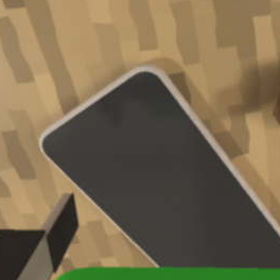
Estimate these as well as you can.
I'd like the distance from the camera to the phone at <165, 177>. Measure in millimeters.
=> Roughly 184 mm from the viewpoint.
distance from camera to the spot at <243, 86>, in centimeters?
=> It's 16.3 cm away.
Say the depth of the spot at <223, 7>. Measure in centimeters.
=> Estimated at 14.7 cm.
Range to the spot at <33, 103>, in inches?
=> It's about 7.2 in away.
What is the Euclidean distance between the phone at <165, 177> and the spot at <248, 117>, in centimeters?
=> Roughly 5.5 cm.
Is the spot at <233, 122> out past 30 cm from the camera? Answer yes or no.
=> No.
